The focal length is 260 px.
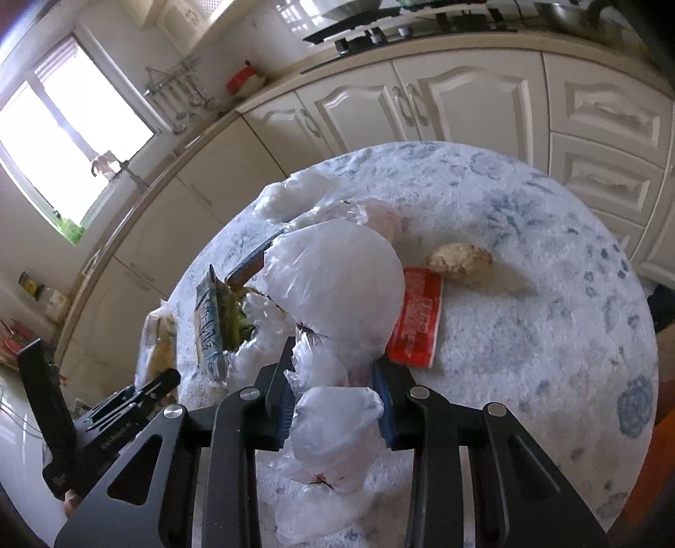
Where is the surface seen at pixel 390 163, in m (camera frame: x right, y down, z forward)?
(0.070, -0.135, 0.285)

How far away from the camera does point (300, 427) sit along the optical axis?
7.8 centimetres

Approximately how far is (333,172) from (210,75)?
1.74 m

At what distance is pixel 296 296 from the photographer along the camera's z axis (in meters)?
0.10

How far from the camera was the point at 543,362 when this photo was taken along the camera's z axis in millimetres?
110

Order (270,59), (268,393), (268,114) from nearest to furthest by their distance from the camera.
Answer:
(268,393) → (268,114) → (270,59)

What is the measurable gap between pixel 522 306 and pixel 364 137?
877mm

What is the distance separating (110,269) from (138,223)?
0.787ft

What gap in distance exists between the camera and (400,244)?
21.2 centimetres

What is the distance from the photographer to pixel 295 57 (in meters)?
1.14

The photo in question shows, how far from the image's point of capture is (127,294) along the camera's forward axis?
90.5 centimetres

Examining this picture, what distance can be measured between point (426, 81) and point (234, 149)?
928 mm

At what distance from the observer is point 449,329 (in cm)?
15.5

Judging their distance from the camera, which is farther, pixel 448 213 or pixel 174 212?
pixel 174 212

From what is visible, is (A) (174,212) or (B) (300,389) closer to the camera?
(B) (300,389)

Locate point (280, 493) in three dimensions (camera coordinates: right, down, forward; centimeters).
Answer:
(-3.6, 15.3, 13.4)

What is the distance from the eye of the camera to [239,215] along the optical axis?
40.0 cm

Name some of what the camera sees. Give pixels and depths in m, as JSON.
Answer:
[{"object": "blue-and-white patterned cloth", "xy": [527, 295], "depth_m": 0.137}, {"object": "white plastic bag", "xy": [337, 278], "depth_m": 0.096}, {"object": "red packet", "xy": [417, 320], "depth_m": 0.165}]
